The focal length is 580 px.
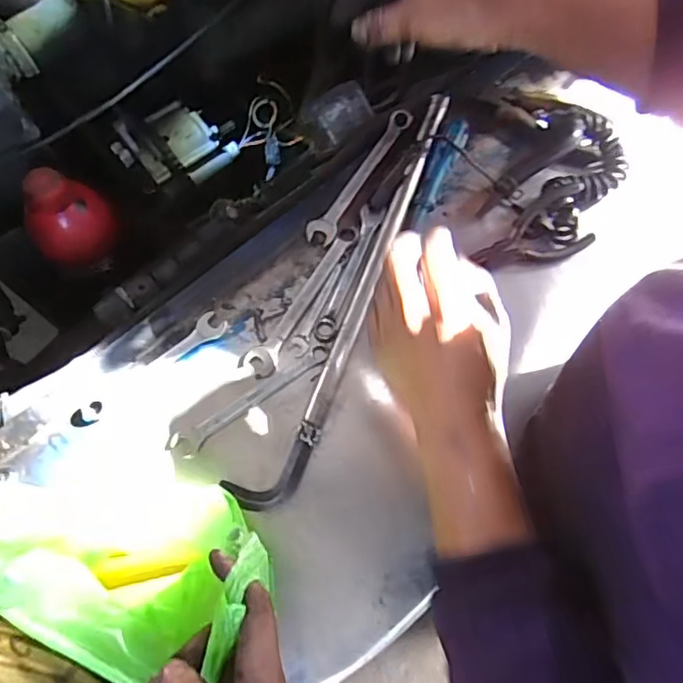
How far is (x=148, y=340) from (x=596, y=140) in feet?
1.585

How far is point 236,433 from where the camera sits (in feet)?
1.663

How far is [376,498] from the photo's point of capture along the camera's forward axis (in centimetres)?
50.2

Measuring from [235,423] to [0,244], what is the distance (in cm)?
33.4

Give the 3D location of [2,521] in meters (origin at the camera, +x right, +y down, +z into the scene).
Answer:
(-0.237, 0.125, 0.412)

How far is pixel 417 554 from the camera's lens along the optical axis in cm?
48.7

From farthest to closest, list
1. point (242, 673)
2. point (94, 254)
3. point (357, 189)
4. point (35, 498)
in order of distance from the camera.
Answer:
point (94, 254) → point (357, 189) → point (35, 498) → point (242, 673)

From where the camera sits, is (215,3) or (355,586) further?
(215,3)

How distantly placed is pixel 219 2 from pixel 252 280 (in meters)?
0.484

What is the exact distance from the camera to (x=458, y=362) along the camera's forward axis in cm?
37.4

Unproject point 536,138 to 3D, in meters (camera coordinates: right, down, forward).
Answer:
(0.198, -0.207, 0.577)

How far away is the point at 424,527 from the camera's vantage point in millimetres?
496

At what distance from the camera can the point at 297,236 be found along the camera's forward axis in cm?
56.0

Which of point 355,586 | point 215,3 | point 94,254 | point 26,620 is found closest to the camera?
point 26,620

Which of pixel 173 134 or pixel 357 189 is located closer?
pixel 357 189

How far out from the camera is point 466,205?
0.571m

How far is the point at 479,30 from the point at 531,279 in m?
0.231

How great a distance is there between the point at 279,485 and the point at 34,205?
40.6 cm

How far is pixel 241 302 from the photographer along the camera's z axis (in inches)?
21.50

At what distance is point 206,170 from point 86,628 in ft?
2.039

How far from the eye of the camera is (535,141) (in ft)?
1.891

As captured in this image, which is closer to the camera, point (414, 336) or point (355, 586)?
point (414, 336)

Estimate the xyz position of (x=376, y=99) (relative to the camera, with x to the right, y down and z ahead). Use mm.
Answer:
(53, -373, 877)
